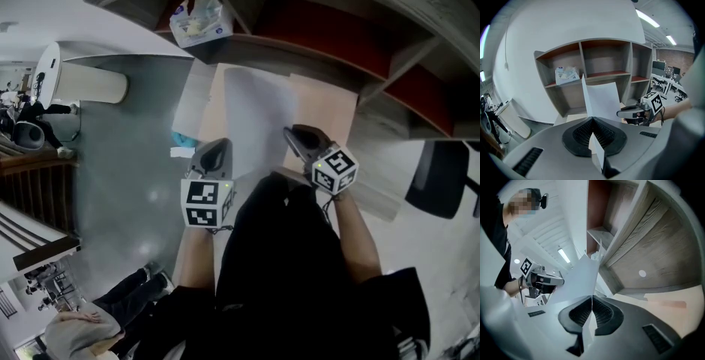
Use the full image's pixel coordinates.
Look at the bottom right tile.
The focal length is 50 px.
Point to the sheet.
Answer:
[582, 274]

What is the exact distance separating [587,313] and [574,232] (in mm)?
1413

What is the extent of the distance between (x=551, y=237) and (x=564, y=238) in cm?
54.5

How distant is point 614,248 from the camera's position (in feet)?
0.904

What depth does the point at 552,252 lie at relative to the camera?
203.8 centimetres

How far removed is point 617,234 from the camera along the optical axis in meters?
0.154

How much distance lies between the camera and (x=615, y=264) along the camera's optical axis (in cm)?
45.0

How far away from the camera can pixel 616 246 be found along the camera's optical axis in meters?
0.256

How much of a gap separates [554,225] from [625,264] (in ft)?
7.008

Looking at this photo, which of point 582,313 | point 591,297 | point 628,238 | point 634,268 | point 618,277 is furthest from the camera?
point 618,277

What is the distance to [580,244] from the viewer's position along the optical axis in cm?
113.3

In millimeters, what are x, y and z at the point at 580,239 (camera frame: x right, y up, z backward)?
(-220, 598, -965)

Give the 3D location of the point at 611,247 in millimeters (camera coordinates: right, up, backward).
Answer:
(97, 105, -234)

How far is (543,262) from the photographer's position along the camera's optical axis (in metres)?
2.337

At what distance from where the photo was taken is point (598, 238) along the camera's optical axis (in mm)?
286

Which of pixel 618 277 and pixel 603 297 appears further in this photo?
pixel 618 277

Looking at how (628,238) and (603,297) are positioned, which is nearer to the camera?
(603,297)

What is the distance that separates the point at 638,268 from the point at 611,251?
20.7 centimetres
